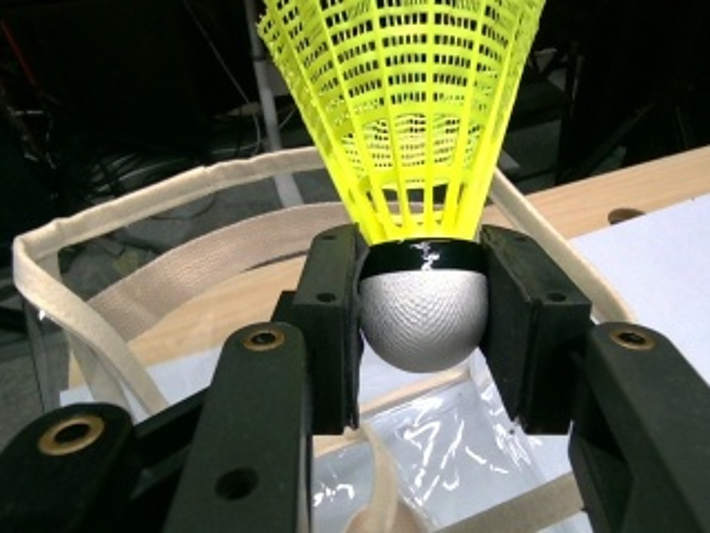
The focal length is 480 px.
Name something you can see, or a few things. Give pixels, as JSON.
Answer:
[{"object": "bright yellow shuttlecock", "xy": [407, 109]}]

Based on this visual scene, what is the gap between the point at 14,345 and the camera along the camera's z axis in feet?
4.053

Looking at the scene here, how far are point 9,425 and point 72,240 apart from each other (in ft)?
3.757

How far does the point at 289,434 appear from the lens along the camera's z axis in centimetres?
5.5

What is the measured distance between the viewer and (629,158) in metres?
1.481

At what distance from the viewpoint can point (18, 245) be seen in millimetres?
174

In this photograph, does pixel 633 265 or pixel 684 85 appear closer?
pixel 633 265

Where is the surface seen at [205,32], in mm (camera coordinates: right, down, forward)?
(-459, -722, 1503)

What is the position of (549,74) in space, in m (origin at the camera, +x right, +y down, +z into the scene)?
(0.530, -0.523, 1.270)

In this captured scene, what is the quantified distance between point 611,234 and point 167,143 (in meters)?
1.484

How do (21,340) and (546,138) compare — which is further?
(546,138)

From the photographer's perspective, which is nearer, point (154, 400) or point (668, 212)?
point (154, 400)

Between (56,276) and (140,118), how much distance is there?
1.530 m

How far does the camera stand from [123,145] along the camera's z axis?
162.7 cm

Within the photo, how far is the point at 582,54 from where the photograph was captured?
1.192 m

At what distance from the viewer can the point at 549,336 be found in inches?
2.91

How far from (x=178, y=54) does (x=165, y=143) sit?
319 mm

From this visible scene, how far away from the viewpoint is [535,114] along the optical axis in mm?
1166
